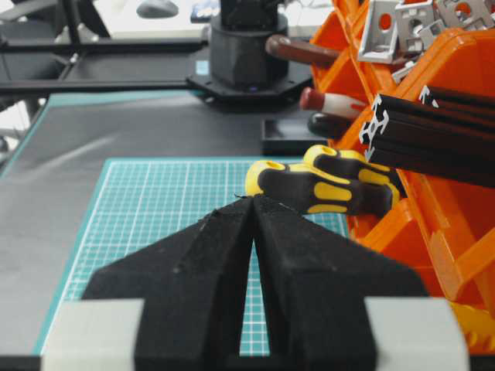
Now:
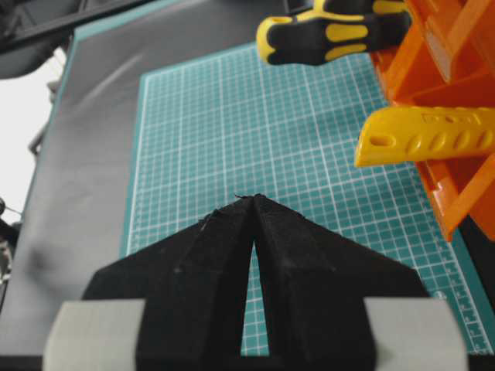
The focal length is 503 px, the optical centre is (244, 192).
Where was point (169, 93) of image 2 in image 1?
[131, 184]
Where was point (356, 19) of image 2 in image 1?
[343, 183]
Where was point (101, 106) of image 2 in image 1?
[57, 178]
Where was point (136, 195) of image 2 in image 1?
[70, 283]
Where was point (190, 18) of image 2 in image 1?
[169, 117]
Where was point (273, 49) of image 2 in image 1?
[261, 191]
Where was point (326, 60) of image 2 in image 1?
[307, 212]
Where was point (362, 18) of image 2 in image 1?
[348, 182]
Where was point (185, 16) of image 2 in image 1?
[164, 114]
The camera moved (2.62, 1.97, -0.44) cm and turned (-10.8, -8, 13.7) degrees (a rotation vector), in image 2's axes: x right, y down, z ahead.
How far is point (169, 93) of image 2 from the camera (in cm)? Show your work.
In image 1: (131, 184)
Lens distortion: small
With the camera's turn undone = (131, 184) rotated by (10.8, 8, -13.7) degrees = (191, 109)
Shift in x = 191 − 169 = 22 px
Pixels from centre = 191 − 244 = -53 px
Depth = (focal length × move right − pixels from centre × move ahead) / shift = (503 × 2.62 − (-53) × (-0.44)) / 22 = (1317.86 − 23.32) / 22 = 1294.54 / 22 = 58.8 cm
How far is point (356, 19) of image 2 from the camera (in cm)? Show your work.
In image 1: (343, 183)
Lens distortion: small
With the camera's turn undone = (343, 183) rotated by (10.8, 8, -13.7) degrees = (405, 51)
Shift in x = 405 − 356 = 49 px
Pixels from centre = 405 − 244 = 161 px
Depth = (focal length × move right − pixels from centre × move ahead) / shift = (503 × 2.62 − 161 × (-0.44)) / 49 = (1317.86 − (-70.84)) / 49 = 1388.7 / 49 = 28.3 cm
